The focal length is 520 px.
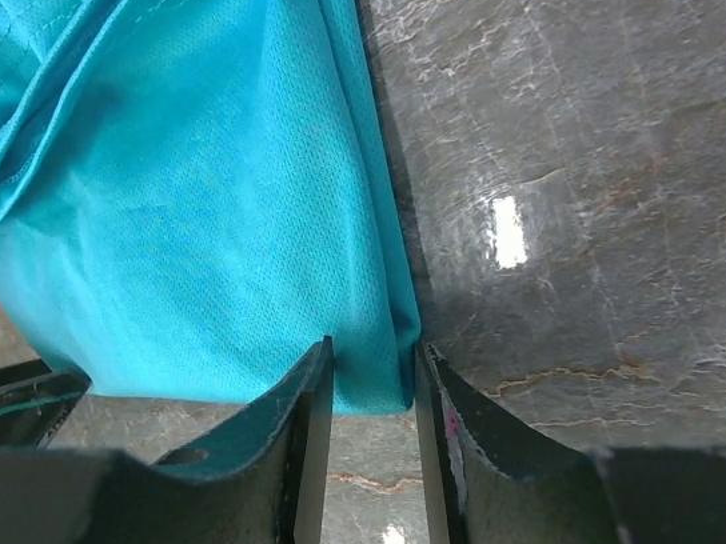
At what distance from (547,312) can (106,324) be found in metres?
0.163

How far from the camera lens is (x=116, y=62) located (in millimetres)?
170

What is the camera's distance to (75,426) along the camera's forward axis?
0.983 ft

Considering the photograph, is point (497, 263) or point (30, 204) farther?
point (30, 204)

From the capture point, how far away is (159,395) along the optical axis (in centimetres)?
20.5

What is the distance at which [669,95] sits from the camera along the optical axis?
105 millimetres

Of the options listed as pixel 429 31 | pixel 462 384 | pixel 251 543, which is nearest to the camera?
pixel 251 543

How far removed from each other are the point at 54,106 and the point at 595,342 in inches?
7.42

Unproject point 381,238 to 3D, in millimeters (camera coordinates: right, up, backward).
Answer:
(5, 9, -145)

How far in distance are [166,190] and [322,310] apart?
0.074m

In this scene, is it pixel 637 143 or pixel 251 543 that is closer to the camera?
pixel 251 543

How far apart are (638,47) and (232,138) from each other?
11.1cm

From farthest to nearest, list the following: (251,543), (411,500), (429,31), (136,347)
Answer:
(136,347)
(411,500)
(429,31)
(251,543)

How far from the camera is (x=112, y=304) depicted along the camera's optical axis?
197 millimetres

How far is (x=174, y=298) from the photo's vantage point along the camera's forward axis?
18.3 cm

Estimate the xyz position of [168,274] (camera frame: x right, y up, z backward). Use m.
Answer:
(-0.067, -0.001, -0.184)

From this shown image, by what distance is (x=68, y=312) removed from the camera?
0.709 ft

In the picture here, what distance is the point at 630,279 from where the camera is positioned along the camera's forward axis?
0.116 meters

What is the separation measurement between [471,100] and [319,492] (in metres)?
0.101

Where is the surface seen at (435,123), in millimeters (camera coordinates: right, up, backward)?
(19, 39, -136)

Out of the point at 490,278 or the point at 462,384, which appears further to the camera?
the point at 490,278

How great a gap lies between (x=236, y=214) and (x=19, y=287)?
0.131 metres

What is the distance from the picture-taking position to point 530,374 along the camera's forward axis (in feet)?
0.441
